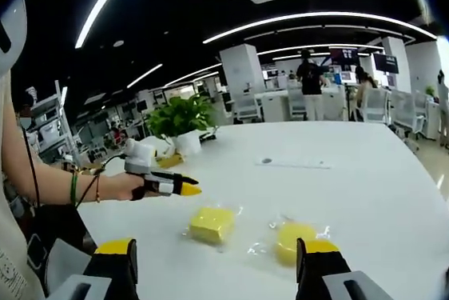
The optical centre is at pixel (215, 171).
What is the position of the potted green plant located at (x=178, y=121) in inches, measured from the camera along the axes x right, y down, z forward?
Answer: (-6.7, -8.2, 29.0)
